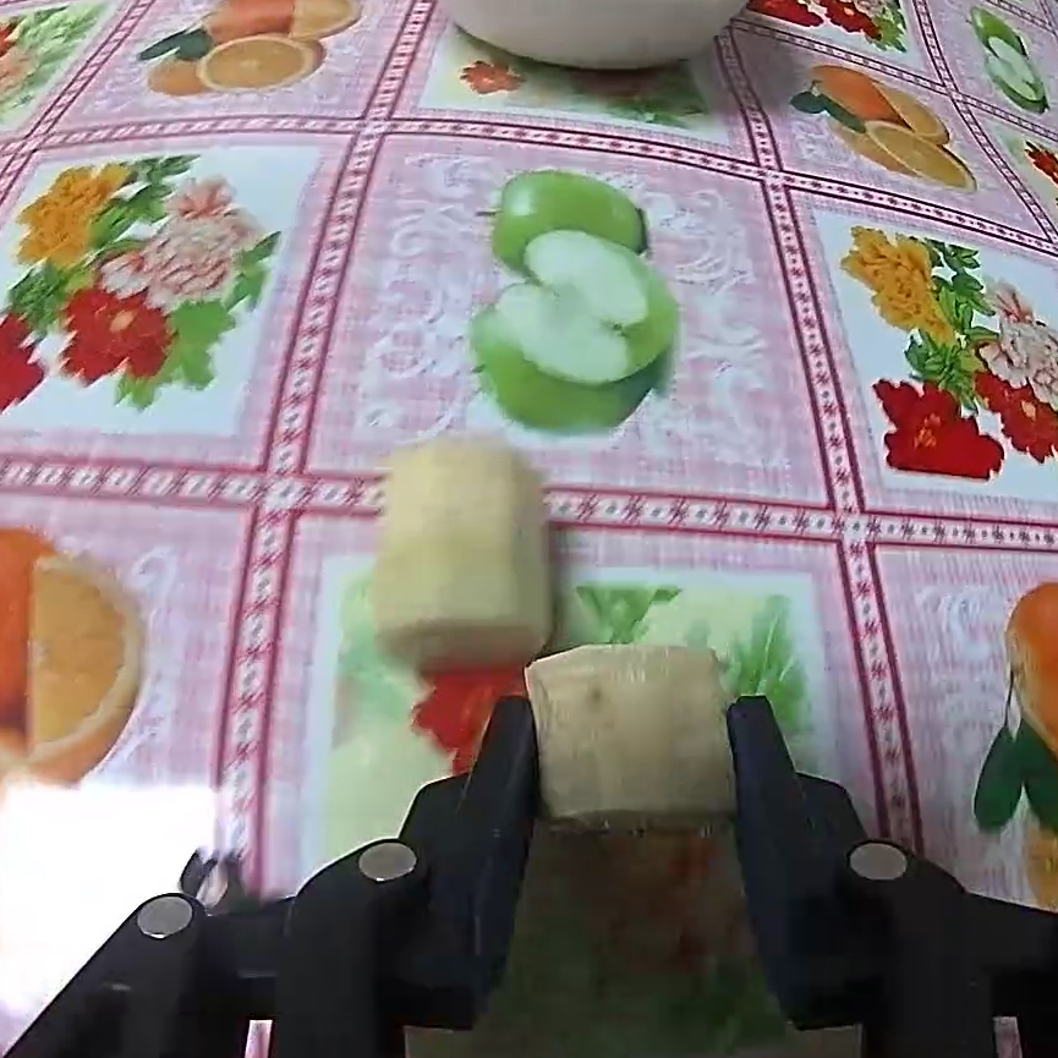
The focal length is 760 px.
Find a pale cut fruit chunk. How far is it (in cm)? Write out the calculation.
Location: (630, 718)
Opposite edges: (539, 747), (726, 724)
Span in pixels = sqrt((726 - 539)^2 + (747 - 724)^2) = 188 px
Actual span: about 2.8 cm
Distance from the camera = focal length * actual span / span in pixels = 760 * 2.8 / 188 = 11.3 cm
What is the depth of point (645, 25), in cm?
19.7
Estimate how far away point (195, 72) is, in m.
0.191
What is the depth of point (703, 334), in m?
0.180
